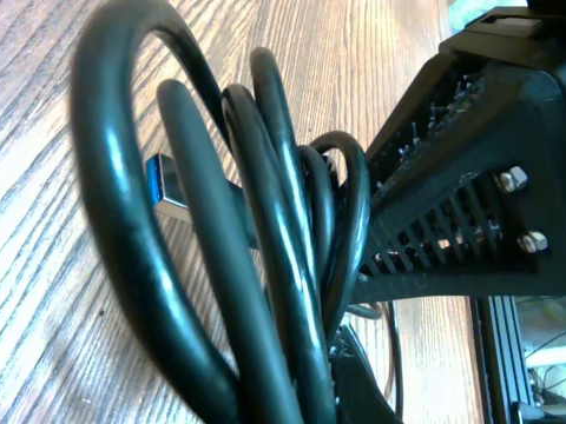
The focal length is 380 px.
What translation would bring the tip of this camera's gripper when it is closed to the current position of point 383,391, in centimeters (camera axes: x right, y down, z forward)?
(5.8, 8.4, 15.0)

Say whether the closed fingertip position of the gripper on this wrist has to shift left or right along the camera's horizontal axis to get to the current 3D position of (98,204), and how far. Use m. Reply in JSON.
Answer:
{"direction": "left", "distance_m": 0.030}

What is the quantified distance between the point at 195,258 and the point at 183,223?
0.063 ft

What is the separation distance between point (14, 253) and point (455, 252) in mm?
157

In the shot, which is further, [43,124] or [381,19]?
[381,19]

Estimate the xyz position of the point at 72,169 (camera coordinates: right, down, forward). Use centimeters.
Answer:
(-9.2, -1.9, 17.7)

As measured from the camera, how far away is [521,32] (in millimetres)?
100

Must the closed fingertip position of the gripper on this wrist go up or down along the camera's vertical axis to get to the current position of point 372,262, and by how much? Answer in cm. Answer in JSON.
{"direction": "up", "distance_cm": 1.9}

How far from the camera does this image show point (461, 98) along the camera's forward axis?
0.095 meters

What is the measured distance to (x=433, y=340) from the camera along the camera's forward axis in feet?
0.981

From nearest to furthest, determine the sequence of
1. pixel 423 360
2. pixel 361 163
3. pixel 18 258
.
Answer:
pixel 361 163 < pixel 18 258 < pixel 423 360

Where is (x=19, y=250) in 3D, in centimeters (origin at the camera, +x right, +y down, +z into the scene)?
(-9.9, 1.4, 15.4)

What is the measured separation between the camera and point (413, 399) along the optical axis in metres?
0.258

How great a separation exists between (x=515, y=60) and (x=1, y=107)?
0.623 ft

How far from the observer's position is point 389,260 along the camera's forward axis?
0.364 ft

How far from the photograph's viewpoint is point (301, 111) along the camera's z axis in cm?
29.9

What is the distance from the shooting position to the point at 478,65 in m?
0.105

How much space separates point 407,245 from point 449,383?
9.49 inches

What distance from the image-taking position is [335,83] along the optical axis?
34.9 cm

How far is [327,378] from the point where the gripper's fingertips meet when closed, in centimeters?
2.7

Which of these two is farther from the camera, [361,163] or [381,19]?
[381,19]

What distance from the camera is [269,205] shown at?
7.0cm

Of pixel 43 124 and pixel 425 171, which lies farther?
pixel 43 124

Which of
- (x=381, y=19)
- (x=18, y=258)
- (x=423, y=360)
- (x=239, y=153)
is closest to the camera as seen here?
(x=239, y=153)

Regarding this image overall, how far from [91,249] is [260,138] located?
123 millimetres

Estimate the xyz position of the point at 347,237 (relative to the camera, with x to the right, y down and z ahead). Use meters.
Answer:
(0.016, 0.006, 0.092)

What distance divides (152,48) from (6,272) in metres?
0.146
